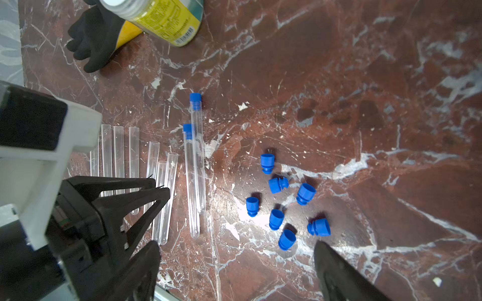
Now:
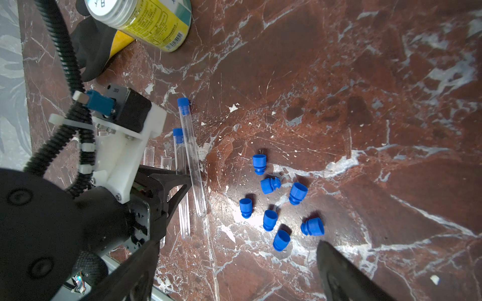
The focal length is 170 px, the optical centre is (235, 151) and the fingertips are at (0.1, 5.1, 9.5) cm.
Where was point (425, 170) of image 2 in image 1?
[433, 175]
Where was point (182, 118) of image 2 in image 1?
[192, 113]
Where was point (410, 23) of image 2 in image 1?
[426, 31]
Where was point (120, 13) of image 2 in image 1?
[133, 5]
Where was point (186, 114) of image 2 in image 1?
[197, 109]
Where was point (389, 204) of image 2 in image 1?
[396, 207]
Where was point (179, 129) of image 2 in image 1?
[188, 125]
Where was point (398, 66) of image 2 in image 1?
[412, 72]
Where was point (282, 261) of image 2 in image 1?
[286, 260]
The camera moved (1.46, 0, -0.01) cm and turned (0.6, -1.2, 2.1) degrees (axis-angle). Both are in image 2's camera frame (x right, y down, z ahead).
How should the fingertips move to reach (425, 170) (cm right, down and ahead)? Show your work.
Match in image 1: (433, 175)
Lens distortion: small
Without the rotation = (433, 175) rotated by (-0.6, 1.2, -2.1) degrees = (443, 170)
Shift in x = 443 − 425 = 18 px
Pixels from centre = 443 − 235 = 208 px
Depth = (focal length × move right − pixels from centre × move ahead) / shift = (170 × 1.46 − 208 × (-0.01)) / 18 = (248.2 − (-2.08)) / 18 = 250.28 / 18 = 13.9 cm
Right of the camera ≈ 15.6 cm
Down from the camera ≈ 1.4 cm
Offset = (right, down, depth) − fingertips = (15.6, 1.4, 13.9) − (0.1, 5.1, 9.5) = (15.5, -3.7, 4.4) cm
Between the fingers? no
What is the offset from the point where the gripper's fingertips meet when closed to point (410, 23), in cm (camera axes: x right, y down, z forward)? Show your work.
Match in image 1: (426, 31)
Lens distortion: small
Without the rotation = (426, 31) rotated by (-0.6, 1.2, -2.1) degrees = (428, 24)
Shift in x = 428 − 410 = 18 px
Pixels from centre = 428 − 235 = 193 px
Depth = (focal length × move right − pixels from centre × move ahead) / shift = (170 × 1.46 − 193 × (-0.01)) / 18 = (248.2 − (-1.93)) / 18 = 250.13 / 18 = 13.9 cm
Right of the camera ≈ 14.4 cm
Down from the camera ≈ -9.8 cm
Offset = (right, down, depth) − fingertips = (14.4, -9.8, 13.9) − (0.1, 5.1, 9.5) = (14.3, -14.9, 4.4) cm
Between the fingers? no
